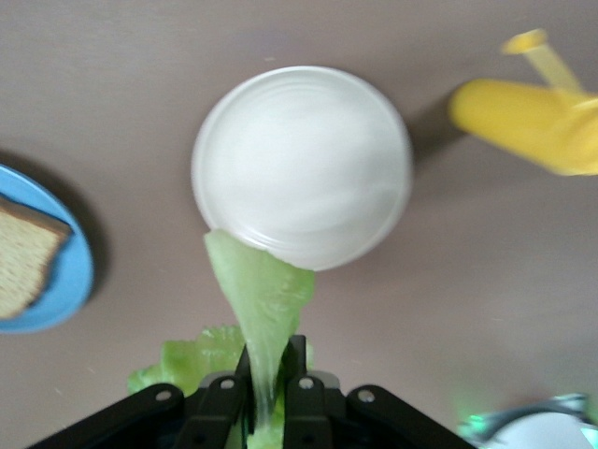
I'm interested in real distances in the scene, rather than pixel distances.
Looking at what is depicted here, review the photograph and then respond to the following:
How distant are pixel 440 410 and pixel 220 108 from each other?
0.557m

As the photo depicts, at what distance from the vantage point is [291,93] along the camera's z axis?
1.059 feet

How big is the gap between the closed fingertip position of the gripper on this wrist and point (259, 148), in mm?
231

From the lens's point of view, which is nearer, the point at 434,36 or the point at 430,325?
the point at 434,36

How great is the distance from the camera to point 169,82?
1.053 ft

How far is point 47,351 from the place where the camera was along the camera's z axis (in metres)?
0.463

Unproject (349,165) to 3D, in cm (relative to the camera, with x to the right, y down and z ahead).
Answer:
(4.9, -6.1, 36.2)

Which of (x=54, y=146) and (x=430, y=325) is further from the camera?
(x=430, y=325)

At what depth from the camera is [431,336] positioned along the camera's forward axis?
0.494 m

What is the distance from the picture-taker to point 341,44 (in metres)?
0.316

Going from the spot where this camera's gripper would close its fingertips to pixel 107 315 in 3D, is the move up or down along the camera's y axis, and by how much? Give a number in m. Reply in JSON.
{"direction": "down", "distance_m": 0.051}

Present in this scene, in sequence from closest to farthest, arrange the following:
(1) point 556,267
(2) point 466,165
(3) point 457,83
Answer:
1. (3) point 457,83
2. (2) point 466,165
3. (1) point 556,267

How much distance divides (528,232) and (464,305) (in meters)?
0.120

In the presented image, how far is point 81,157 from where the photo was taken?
34.8 centimetres

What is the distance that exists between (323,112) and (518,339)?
1.400 feet

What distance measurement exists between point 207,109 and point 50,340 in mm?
364

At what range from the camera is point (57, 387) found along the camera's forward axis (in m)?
0.495

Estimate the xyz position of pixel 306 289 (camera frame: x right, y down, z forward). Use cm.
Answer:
(0.2, 2.7, 15.7)

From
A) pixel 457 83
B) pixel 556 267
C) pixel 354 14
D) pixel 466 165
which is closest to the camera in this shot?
pixel 354 14

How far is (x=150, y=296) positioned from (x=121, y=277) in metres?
0.041

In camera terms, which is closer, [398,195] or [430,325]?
[398,195]

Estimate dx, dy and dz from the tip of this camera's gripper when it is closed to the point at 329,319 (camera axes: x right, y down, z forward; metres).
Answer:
(0.047, 0.061, 0.304)

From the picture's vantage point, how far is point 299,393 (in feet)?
0.369

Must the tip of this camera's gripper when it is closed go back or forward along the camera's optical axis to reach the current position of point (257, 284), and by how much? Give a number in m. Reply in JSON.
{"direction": "back", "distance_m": 0.020}

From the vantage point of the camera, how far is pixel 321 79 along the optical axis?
316 mm

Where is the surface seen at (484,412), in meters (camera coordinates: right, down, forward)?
(0.295, 0.300, 0.577)

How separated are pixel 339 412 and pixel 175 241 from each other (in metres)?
0.329
